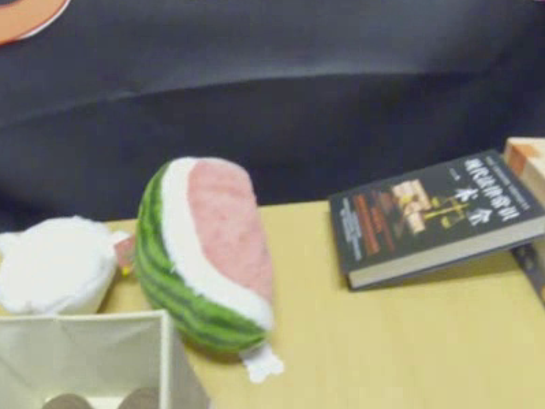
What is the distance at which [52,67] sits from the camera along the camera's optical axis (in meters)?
0.632

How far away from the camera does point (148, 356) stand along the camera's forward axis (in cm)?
34.5

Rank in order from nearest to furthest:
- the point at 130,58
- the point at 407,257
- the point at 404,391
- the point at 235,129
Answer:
the point at 404,391 < the point at 407,257 < the point at 130,58 < the point at 235,129

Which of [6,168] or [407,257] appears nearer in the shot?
[407,257]

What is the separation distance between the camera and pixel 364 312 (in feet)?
1.650

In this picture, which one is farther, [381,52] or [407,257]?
[381,52]

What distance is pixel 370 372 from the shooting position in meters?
0.424

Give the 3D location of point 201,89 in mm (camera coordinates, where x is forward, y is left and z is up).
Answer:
(688, 113, 215)

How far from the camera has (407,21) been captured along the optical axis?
646 millimetres

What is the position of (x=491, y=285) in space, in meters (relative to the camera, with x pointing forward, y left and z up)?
(0.525, -0.291, -0.115)

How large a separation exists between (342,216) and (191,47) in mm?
379

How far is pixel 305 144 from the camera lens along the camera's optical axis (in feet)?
2.487

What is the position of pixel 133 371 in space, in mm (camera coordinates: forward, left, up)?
(358, 127, -171)

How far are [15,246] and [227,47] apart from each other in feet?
1.494

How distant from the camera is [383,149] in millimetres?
777

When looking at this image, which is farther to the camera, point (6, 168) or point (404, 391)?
point (6, 168)

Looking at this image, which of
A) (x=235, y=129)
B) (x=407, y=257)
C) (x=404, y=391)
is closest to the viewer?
(x=404, y=391)

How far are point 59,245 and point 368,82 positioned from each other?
0.551m

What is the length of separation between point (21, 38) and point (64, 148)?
0.797 ft

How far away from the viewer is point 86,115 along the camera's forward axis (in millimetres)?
686

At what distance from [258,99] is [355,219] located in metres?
0.284

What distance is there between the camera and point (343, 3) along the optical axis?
2.057 feet

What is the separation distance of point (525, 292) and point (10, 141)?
2.851 ft
